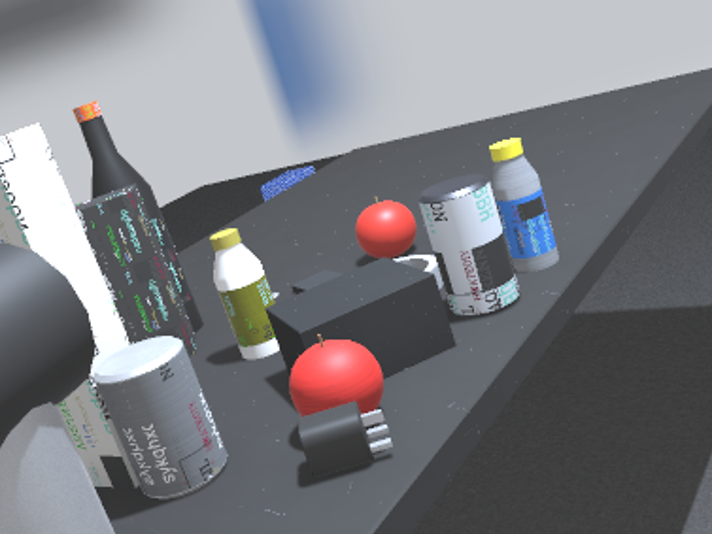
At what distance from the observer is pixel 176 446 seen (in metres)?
0.631

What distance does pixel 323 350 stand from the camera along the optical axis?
2.150 feet

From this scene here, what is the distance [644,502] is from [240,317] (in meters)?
0.945

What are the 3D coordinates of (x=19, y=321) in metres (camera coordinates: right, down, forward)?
(-0.180, 0.029, 0.438)

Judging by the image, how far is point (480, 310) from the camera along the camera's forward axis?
800mm

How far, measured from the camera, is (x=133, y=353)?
651mm

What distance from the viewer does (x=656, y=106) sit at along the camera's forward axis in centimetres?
141.8

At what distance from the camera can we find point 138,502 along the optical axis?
65.4cm

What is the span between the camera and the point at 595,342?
2.131m

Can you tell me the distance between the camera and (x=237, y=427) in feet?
2.408

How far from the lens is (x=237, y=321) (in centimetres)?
87.2

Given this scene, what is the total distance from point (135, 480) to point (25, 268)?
276 mm

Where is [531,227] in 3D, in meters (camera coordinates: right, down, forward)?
(0.172, -0.039, 0.865)

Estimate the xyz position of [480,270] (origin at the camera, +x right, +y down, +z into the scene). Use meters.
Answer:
(0.112, 0.004, 0.788)
